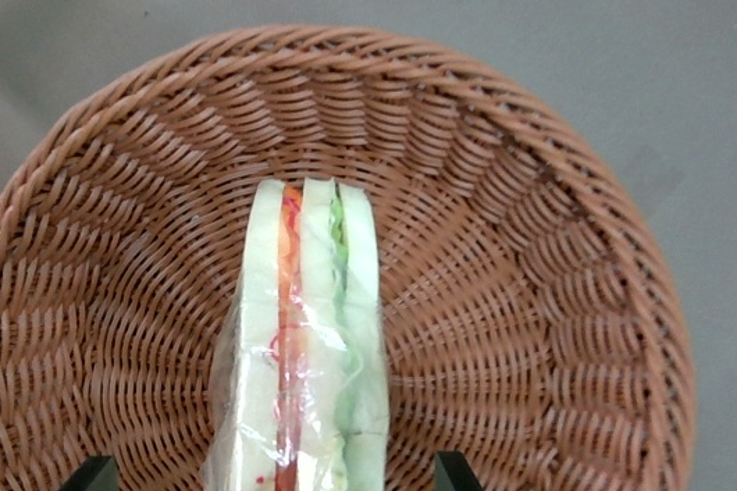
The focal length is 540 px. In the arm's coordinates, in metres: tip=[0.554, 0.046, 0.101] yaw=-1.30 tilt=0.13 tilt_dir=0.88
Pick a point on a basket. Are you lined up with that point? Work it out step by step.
Basket: at (73, 271)
Spot straight below the gripper: (272, 436)
Error right in the picture ≈ -0.105 m
Error up in the picture ≈ 0.045 m
Picture right, in the arm's axes = (cos(yaw), sin(yaw)) = (cos(-1.30), sin(-1.30)) = (0.267, -0.964)
Picture up, in the arm's axes = (-sin(yaw), cos(yaw)) = (0.964, 0.267)
Move = error right * picture right + error up * picture up = -0.105 * (0.267, -0.964) + 0.045 * (0.964, 0.267) = (0.015, 0.113) m
New position = tip + move = (0.554, 0.046) + (0.015, 0.113) = (0.569, 0.159) m
Length of the move = sqrt(0.015^2 + 0.113^2) = 0.114 m
Lined up (within 0.02 m)? 0.114 >= 0.02, so no
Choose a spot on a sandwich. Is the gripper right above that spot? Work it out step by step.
Sandwich: at (302, 340)
Spot straight below the gripper: (272, 436)
Error right in the picture ≈ 0.008 m
Error up in the picture ≈ 0.027 m
Picture right, in the arm's axes = (cos(yaw), sin(yaw)) = (cos(-1.30), sin(-1.30)) = (0.267, -0.964)
Picture up, in the arm's axes = (-sin(yaw), cos(yaw)) = (0.964, 0.267)
Move = error right * picture right + error up * picture up = 0.008 * (0.267, -0.964) + 0.027 * (0.964, 0.267) = (0.028, -0.001) m
New position = tip + move = (0.554, 0.046) + (0.028, -0.001) = (0.582, 0.045) m
Length of the move = sqrt(0.028^2 + (-0.001)^2) = 0.028 m
Lined up (within 0.02 m)? 0.028 >= 0.02, so no
